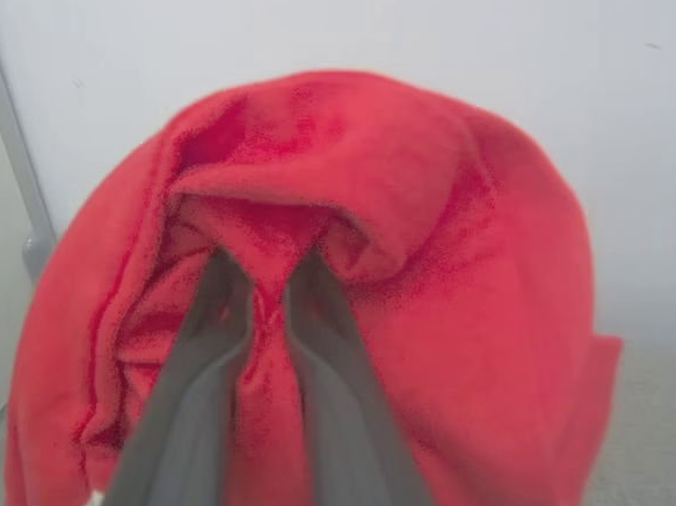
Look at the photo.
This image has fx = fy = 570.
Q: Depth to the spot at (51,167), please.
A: Roughly 68.4 centimetres
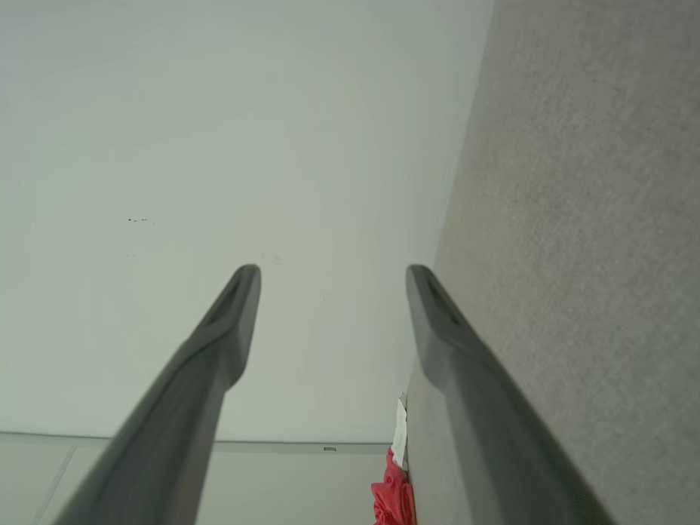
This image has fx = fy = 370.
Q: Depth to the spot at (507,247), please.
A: Roughly 27.7 centimetres
